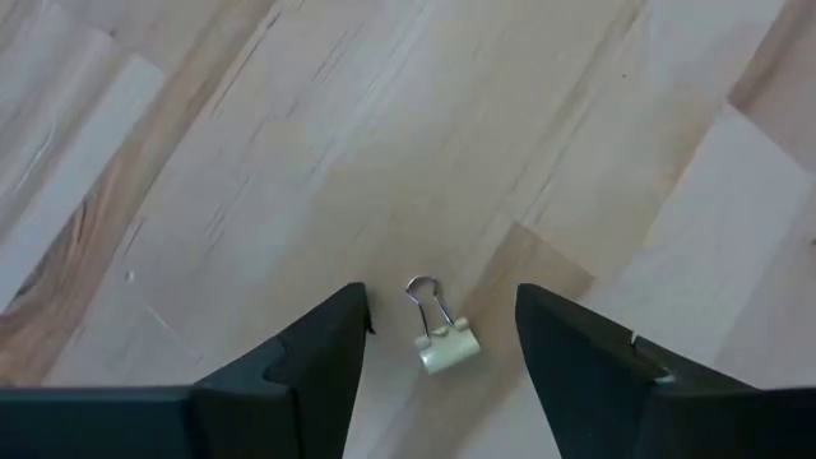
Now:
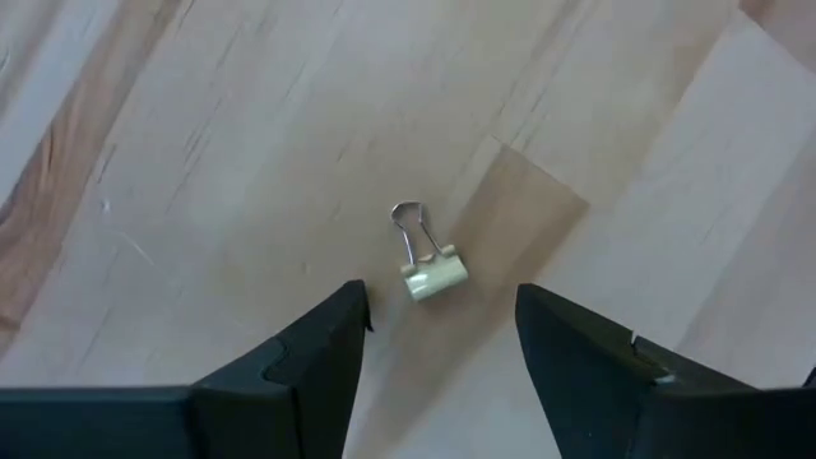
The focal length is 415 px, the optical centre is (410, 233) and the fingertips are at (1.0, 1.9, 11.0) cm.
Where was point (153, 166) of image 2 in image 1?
[179, 239]
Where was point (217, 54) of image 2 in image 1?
[248, 135]
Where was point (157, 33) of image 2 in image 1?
[192, 116]
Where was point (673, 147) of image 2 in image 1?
[673, 225]
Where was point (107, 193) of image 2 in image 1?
[133, 264]
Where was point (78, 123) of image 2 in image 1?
[111, 196]
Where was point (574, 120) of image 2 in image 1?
[580, 199]
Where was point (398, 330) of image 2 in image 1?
[412, 401]
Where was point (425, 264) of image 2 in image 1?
[438, 337]
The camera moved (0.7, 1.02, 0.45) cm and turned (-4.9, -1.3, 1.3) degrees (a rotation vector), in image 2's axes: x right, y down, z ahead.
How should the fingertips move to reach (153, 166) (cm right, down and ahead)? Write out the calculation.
Same point in image 1: (179, 239)
Lens distortion: small
Corrected for the turn = (179, 239) rotated by (4.9, 1.3, -1.3) degrees = (191, 209)
Shift in y = 209 - 166 = 43 px
Pixels from centre = 209 - 233 = -24 px
Depth = (focal length * move down - pixels from centre * move ahead) / shift = (415 * 1.02 - (-24) * 0.45) / 43 = (423.3 - (-10.8)) / 43 = 434.1 / 43 = 10.1 cm
Right of the camera = (x - centre x) * depth / focal length = (153 - 410) * 10.1 / 415 = -6.3 cm
Down from the camera = (y - centre y) * depth / focal length = (166 - 233) * 10.1 / 415 = -1.6 cm
From the fingertips = (right, down, depth) - fingertips = (-6.3, -1.6, 10.1) - (1.0, 1.9, 11.0) = (-7.3, -3.5, -0.9) cm
Between the fingers? no
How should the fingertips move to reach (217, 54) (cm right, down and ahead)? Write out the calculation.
Same point in image 1: (248, 135)
Lens distortion: small
Corrected for the turn = (248, 135) rotated by (4.9, 1.3, -1.3) degrees = (252, 101)
Shift in y = 101 - 54 = 47 px
Pixels from centre = 101 - 233 = -132 px
Depth = (focal length * move down - pixels from centre * move ahead) / shift = (415 * 1.02 - (-132) * 0.45) / 47 = (423.3 - (-59.4)) / 47 = 482.7 / 47 = 10.3 cm
Right of the camera = (x - centre x) * depth / focal length = (217 - 410) * 10.3 / 415 = -4.8 cm
Down from the camera = (y - centre y) * depth / focal length = (54 - 233) * 10.3 / 415 = -4.4 cm
From the fingertips = (right, down, depth) - fingertips = (-4.8, -4.4, 10.3) - (1.0, 1.9, 11.0) = (-5.8, -6.3, -0.7) cm
Between the fingers? no
